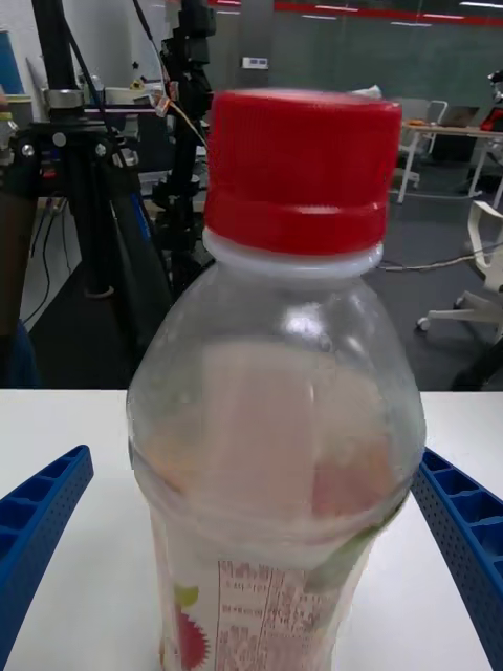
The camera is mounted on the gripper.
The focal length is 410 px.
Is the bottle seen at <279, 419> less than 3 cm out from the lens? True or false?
False.
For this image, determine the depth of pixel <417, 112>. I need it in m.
4.822 m.
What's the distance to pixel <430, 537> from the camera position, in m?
0.225 m.
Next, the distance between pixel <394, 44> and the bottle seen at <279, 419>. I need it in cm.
715.9 cm.
